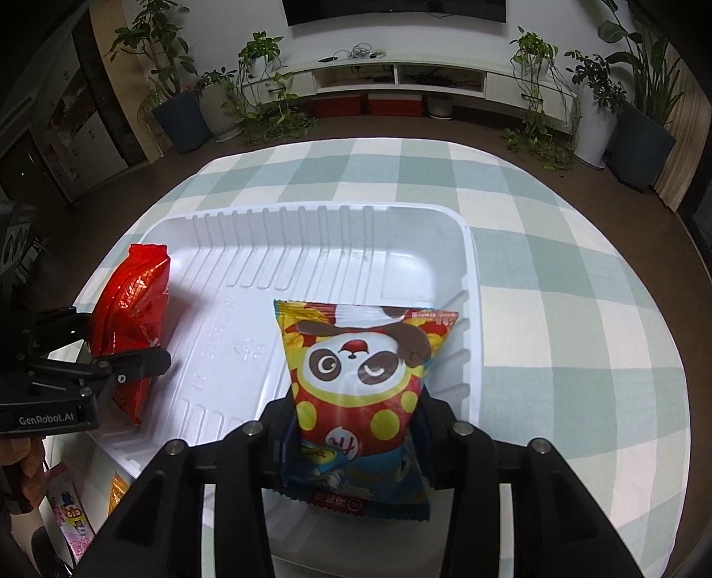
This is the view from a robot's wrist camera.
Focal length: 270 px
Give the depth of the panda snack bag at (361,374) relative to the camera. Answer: 92 mm
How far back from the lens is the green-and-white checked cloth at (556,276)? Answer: 157 mm
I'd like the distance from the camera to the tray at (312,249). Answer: 193 mm
